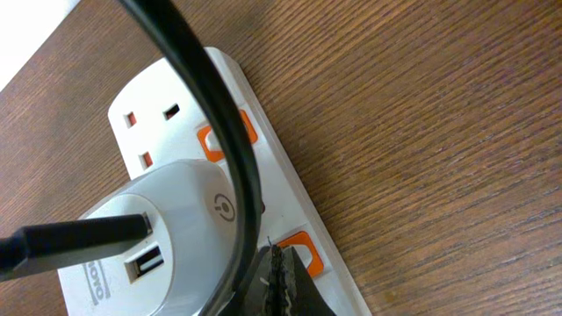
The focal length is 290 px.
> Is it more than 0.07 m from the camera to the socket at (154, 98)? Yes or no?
yes
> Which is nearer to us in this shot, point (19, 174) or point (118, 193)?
point (118, 193)
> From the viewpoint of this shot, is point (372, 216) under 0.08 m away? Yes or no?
no
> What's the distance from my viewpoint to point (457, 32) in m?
0.107
